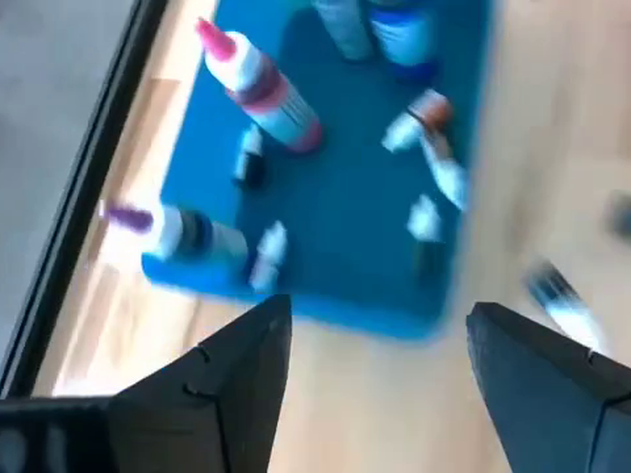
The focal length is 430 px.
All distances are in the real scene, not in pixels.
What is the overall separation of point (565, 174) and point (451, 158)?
7.3 centimetres

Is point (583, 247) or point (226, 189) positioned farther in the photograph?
point (226, 189)

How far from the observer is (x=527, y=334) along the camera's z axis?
0.265 ft

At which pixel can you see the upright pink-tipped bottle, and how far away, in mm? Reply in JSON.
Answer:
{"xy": [253, 80], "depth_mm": 258}

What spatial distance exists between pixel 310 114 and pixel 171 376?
271 mm

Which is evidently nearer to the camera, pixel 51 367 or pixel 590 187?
pixel 590 187

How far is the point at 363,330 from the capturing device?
257mm

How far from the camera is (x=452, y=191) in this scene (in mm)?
275

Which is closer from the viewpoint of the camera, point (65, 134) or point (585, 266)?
point (585, 266)

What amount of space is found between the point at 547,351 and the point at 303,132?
0.260 m

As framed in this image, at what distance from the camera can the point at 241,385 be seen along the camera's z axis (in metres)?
0.068

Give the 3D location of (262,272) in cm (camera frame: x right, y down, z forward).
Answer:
(-3.8, 2.6, 30.9)

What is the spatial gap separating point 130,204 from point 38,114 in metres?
1.380

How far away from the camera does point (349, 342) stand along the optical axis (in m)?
0.283

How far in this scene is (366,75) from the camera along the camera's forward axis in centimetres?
33.8

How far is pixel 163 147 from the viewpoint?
16.02 inches

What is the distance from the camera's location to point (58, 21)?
161.0 cm

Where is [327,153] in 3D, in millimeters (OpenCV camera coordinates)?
(10, -65, 331)
